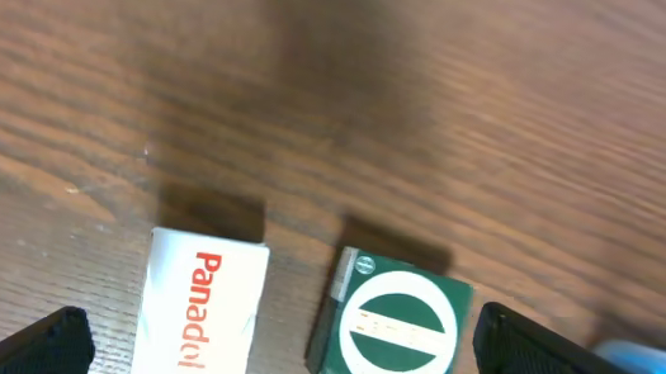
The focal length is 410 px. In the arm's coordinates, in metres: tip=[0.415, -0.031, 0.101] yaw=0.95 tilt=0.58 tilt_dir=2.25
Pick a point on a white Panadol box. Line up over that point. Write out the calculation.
White Panadol box: at (207, 269)
Spot straight below the gripper: (236, 278)
Gap right in the image ≈ -0.012 m
Gap up in the image ≈ 0.003 m
Image right, in the arm's axes = (cos(yaw), sin(yaw)) = (cos(0.95), sin(0.95)) = (0.582, 0.813)
Image up, in the arm's axes = (-sin(yaw), cos(yaw)) = (-0.813, 0.582)
Move = gap right × image right + gap up × image up = -0.012 × (0.582, 0.813) + 0.003 × (-0.813, 0.582) = (-0.009, -0.008) m
Goal = tip + move = (0.415, -0.031) + (-0.009, -0.008) = (0.406, -0.039) m
Length of the move = √((-0.009)² + (-0.008)²) = 0.012 m
Lined up before the move (within 0.02 m)? 0.012 < 0.02, so yes
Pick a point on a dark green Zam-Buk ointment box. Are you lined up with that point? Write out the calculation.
Dark green Zam-Buk ointment box: at (390, 326)
Spot straight below the gripper: (236, 278)
Gap right in the image ≈ 0.069 m
Gap up in the image ≈ -0.023 m
Image right, in the arm's axes = (cos(yaw), sin(yaw)) = (cos(0.95), sin(0.95)) = (0.582, 0.813)
Image up, in the arm's axes = (-sin(yaw), cos(yaw)) = (-0.813, 0.582)
Move = gap right × image right + gap up × image up = 0.069 × (0.582, 0.813) + (-0.023) × (-0.813, 0.582) = (0.059, 0.043) m
Goal = tip + move = (0.415, -0.031) + (0.059, 0.043) = (0.474, 0.012) m
Length of the move = √(0.059² + 0.043²) = 0.073 m
Lined up (within 0.02 m)? 0.073 ≥ 0.02, so no
